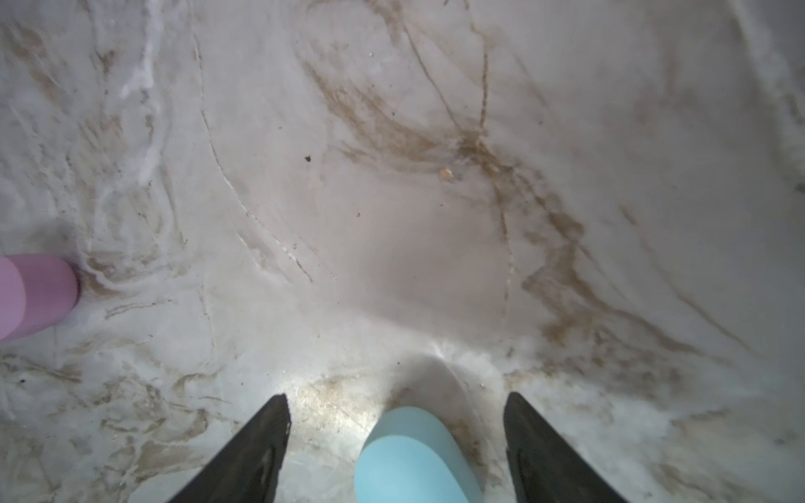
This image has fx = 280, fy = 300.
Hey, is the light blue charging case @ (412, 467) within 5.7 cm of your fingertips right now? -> yep
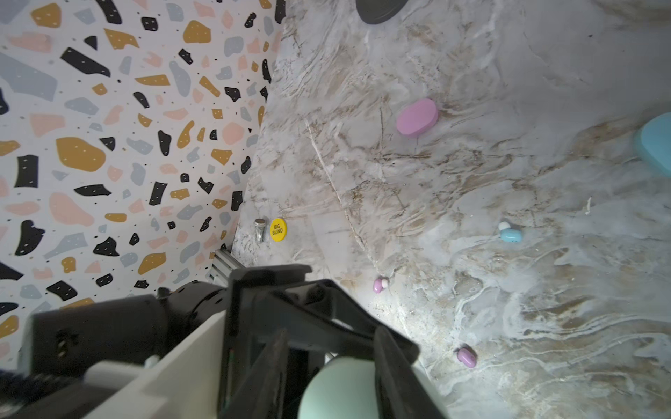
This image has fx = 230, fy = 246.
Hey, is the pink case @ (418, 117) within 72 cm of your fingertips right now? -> yep
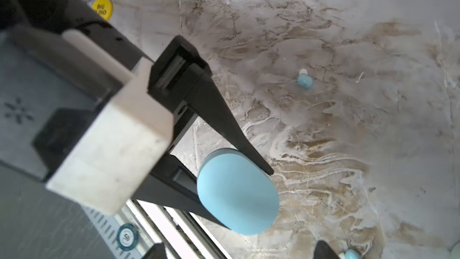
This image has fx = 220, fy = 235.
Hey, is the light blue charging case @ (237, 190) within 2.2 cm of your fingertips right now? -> nope
